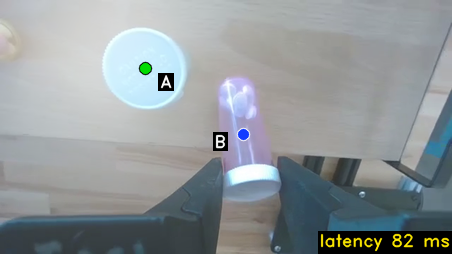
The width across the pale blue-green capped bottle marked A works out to 27 mm.
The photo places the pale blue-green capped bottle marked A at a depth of 74 mm.
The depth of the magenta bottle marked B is 107 mm.
